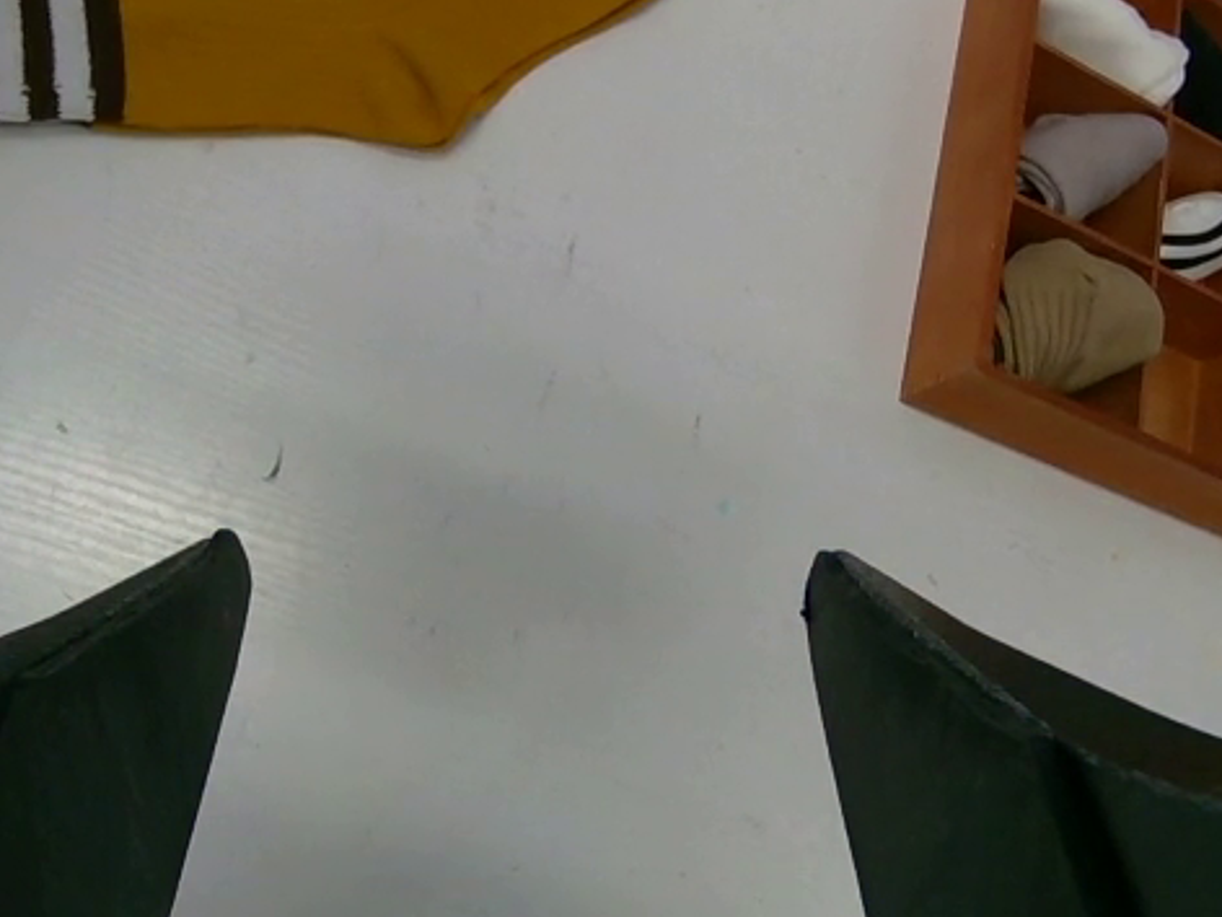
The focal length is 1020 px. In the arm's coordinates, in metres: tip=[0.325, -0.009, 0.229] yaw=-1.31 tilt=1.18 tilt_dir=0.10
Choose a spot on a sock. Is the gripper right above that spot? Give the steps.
Sock: at (389, 34)
Spot straight below the gripper: (324, 658)
Gap right in the picture ≈ 0.004 m
Gap up in the picture ≈ 0.238 m
Picture right, in the arm's axes = (cos(yaw), sin(yaw)) = (cos(-1.31), sin(-1.31)) = (0.258, -0.966)
Picture up, in the arm's axes = (-sin(yaw), cos(yaw)) = (0.966, 0.258)
Move = gap right × picture right + gap up × picture up = 0.004 × (0.258, -0.966) + 0.238 × (0.966, 0.258) = (0.231, 0.058) m
Target = tip + move = (0.325, -0.009) + (0.231, 0.058) = (0.556, 0.049) m
Distance to move = √(0.231² + 0.058²) = 0.238 m
Lined up (within 0.02 m)? 0.238 ≥ 0.02, so no
